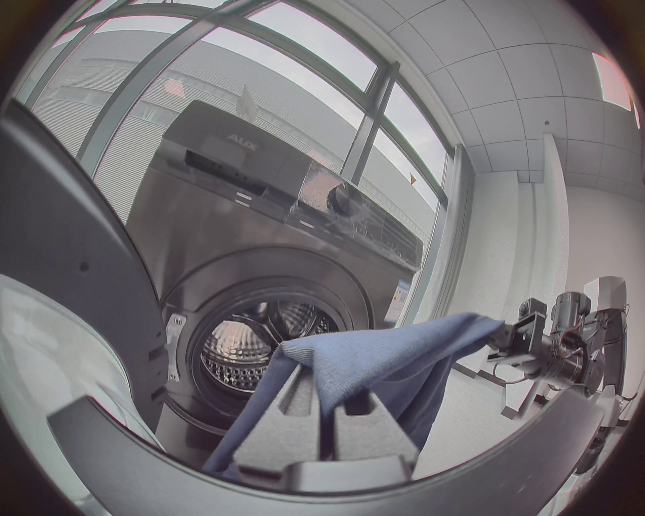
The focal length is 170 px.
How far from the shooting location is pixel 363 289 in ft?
1.157

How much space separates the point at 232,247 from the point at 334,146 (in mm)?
1210

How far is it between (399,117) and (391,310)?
182.0 cm

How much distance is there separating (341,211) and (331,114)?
124.3 cm

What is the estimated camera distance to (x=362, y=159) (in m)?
1.082

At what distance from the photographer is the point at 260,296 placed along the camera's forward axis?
25.7cm

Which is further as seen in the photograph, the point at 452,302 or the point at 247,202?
the point at 452,302

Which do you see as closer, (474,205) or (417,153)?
(417,153)

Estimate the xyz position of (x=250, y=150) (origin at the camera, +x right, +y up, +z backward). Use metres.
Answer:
(-0.101, 0.149, -0.210)

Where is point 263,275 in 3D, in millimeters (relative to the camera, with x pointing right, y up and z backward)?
(-91, -29, -260)

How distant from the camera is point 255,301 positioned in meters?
0.253

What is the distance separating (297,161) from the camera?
24.9 cm

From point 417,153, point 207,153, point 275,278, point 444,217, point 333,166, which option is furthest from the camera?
point 444,217

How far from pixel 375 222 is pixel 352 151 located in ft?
3.557

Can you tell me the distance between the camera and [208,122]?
6.95 inches

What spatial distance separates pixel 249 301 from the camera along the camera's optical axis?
24.9 centimetres

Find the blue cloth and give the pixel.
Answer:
(377, 355)

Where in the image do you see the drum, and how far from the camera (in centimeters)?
(248, 342), 54.4 centimeters

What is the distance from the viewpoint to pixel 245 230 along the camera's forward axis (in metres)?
0.230
